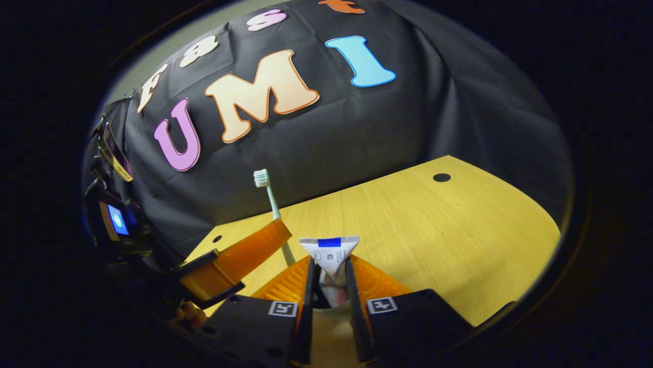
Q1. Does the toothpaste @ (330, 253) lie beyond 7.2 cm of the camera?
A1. Yes.

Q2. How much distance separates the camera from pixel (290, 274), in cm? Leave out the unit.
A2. 10.6

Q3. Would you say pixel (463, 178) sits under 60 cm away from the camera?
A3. Yes.

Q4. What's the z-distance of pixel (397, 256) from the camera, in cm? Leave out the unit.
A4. 22.8

